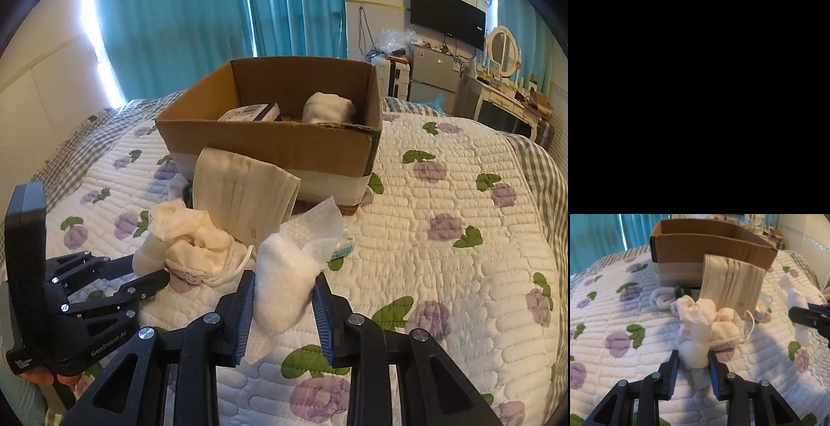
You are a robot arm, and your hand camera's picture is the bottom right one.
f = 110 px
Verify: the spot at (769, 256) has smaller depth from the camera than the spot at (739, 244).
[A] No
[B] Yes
A
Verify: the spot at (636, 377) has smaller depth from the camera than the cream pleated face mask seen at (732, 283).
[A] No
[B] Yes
B
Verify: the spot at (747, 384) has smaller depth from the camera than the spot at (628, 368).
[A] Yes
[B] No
A
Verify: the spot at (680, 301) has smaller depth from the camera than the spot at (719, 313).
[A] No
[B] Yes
B
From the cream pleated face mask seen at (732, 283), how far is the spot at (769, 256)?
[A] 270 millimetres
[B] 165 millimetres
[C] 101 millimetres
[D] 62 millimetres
C
